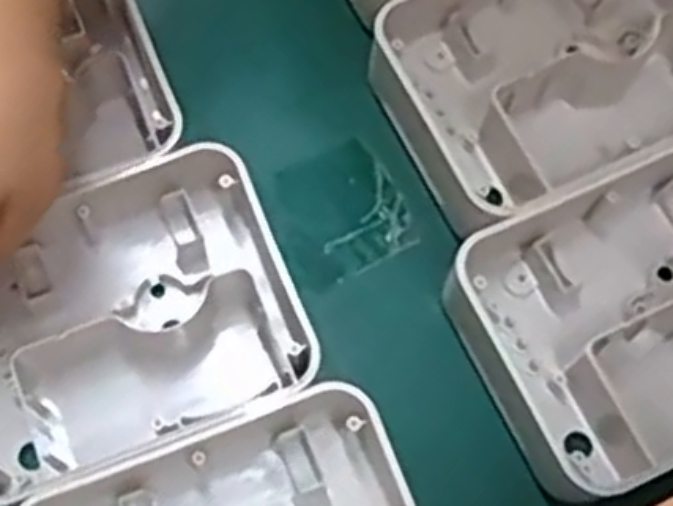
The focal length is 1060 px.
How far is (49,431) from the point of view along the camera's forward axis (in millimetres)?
375

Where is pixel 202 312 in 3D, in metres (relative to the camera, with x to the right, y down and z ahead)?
(-0.051, 0.023, 0.396)

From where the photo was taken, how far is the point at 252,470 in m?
0.375

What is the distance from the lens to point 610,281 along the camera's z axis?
0.413 meters

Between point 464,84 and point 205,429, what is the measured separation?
185mm

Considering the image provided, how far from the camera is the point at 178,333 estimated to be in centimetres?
39.2

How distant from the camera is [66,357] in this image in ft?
1.250

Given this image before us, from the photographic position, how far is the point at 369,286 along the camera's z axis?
41.4cm

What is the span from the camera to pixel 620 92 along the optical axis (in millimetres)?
442

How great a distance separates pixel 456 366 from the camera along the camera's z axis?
0.411 metres

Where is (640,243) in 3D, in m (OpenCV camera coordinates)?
(0.115, -0.004, 0.419)

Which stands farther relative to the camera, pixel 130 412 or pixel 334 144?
pixel 334 144

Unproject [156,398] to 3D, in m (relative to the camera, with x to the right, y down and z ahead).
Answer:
(-0.066, 0.053, 0.386)

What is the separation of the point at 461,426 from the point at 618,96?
15.0cm

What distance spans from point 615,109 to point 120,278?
0.694ft

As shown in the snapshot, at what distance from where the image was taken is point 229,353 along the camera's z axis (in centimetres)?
39.4

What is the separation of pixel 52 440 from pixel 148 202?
0.312 ft

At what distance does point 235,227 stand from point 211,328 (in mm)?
41

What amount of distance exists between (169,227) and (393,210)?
0.089 meters
